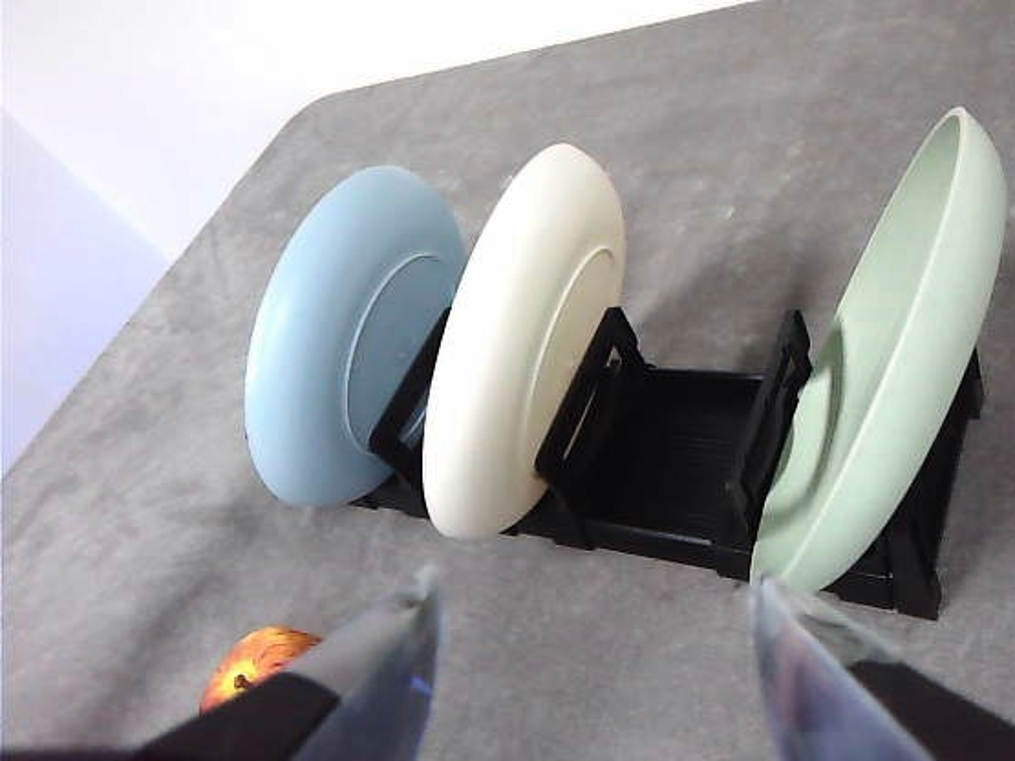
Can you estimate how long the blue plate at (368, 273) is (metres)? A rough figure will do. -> 0.19 m
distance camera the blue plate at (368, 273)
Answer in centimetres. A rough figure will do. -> 43 cm
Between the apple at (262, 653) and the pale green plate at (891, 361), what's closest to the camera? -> the pale green plate
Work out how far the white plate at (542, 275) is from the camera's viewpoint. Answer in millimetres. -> 331 mm
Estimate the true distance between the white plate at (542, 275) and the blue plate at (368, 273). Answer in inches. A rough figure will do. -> 5 in
